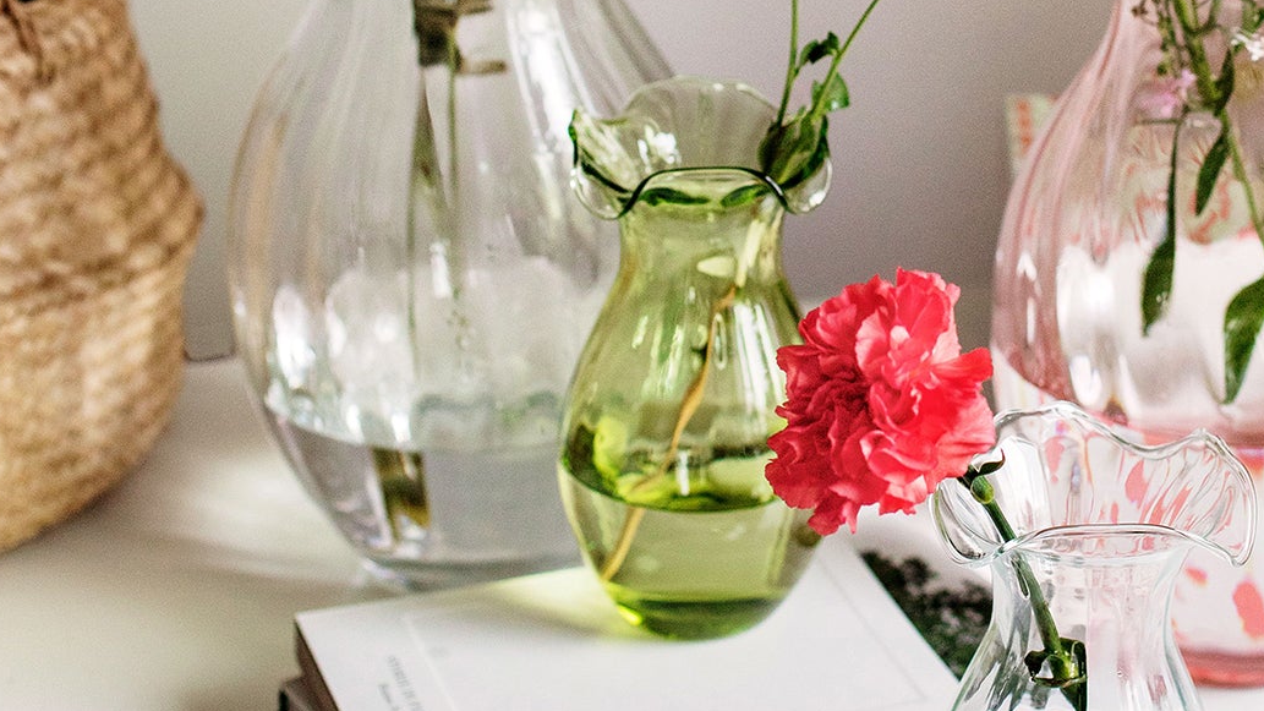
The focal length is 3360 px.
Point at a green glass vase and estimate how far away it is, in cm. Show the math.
Pixel: (685, 361)
Opposite edges: (685, 635), (690, 77)
Apparent size = √((690 − 685)² + (635 − 77)²) = 558 px
Real size ≈ 13.8 cm
Distance = focal length × real size / apparent size = 3360 × 13.8 / 558 = 83.1 cm
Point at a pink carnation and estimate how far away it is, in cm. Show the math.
Pixel: (879, 400)
Opposite edges: (817, 530), (937, 275)
Apparent size = √((937 − 817)² + (530 − 275)²) = 282 px
Real size ≈ 6.1 cm
Distance = focal length × real size / apparent size = 3360 × 6.1 / 282 = 72.7 cm
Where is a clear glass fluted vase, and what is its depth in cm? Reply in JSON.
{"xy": [433, 138], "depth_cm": 87.3}
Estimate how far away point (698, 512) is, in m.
0.827
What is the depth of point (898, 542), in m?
0.934
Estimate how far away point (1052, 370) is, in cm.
84.7
